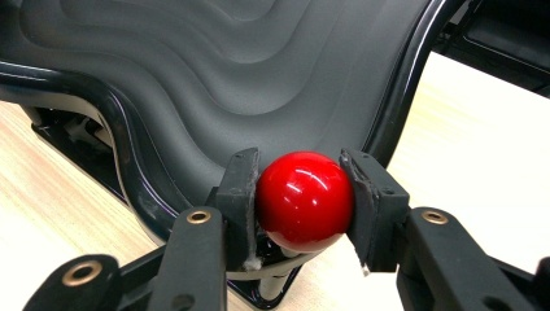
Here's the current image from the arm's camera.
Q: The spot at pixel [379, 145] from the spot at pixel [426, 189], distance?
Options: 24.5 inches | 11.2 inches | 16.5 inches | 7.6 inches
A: 7.6 inches
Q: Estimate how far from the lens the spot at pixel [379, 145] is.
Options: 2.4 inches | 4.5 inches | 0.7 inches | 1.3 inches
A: 4.5 inches
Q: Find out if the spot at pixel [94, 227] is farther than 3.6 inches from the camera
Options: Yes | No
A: Yes
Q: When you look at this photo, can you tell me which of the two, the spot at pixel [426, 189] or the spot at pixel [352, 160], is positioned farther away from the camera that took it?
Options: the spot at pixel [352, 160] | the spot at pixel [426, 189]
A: the spot at pixel [426, 189]
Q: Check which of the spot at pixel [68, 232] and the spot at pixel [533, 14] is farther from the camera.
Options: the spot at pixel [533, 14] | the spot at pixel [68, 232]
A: the spot at pixel [533, 14]
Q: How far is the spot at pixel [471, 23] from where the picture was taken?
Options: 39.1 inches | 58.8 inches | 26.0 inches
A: 39.1 inches
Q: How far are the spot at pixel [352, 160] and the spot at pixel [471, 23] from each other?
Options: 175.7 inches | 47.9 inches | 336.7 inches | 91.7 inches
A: 47.9 inches
